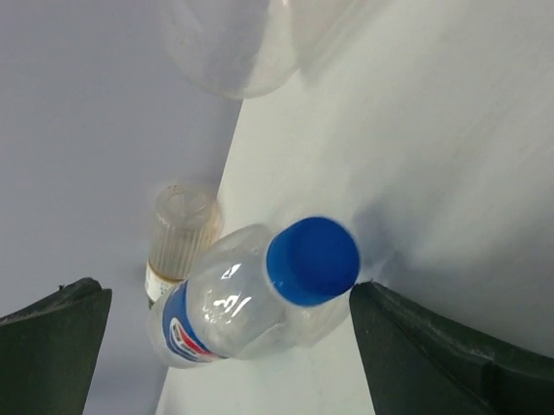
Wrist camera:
the depth at the blue cap seen at (312, 251)? Tell me briefly.
=> The blue cap seen at (312, 251) is at a depth of 144 millimeters.
Before the grasp: does the blue cap seen at (312, 251) fit within a 10 millimeters grip aperture? (yes/no)
=> No
